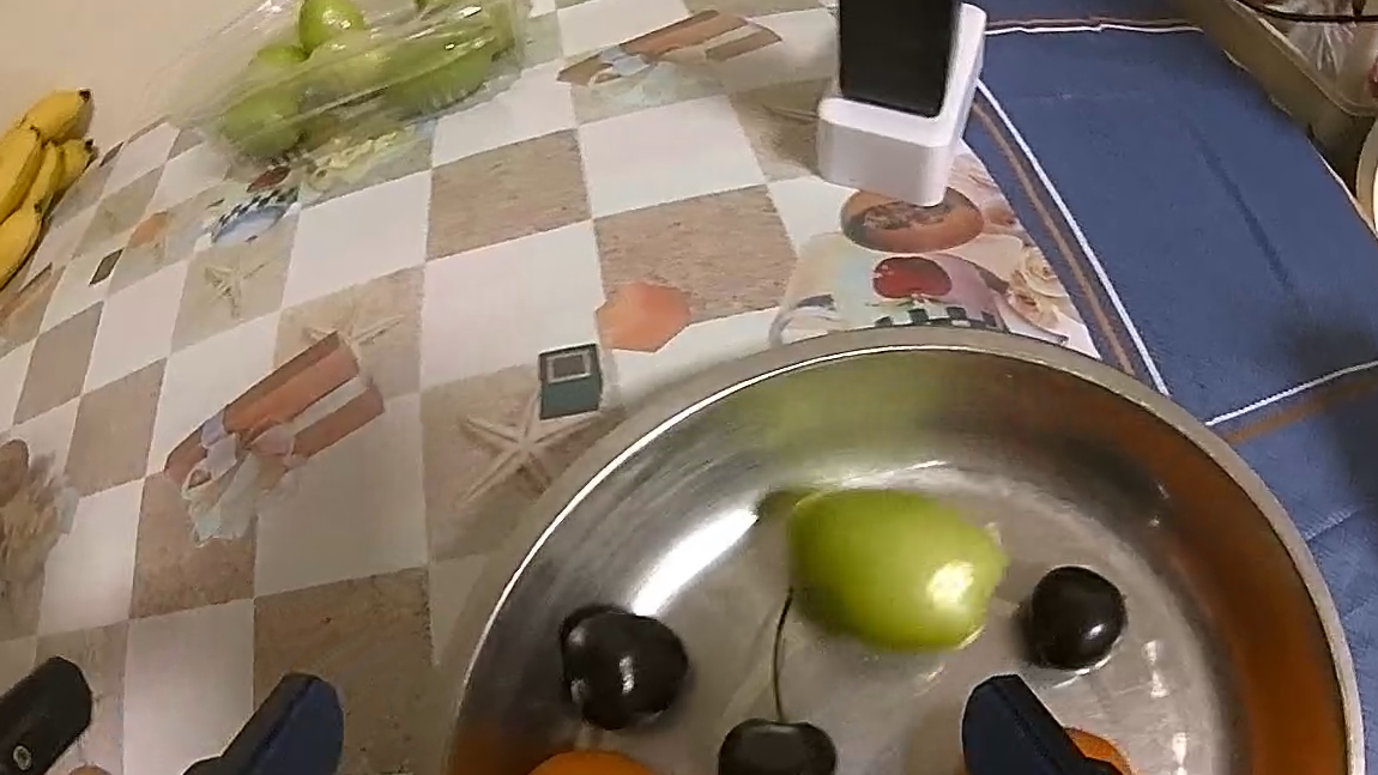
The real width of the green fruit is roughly 3.8 cm.
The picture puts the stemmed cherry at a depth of 15.1 cm.
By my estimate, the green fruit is 15.4 cm from the camera.
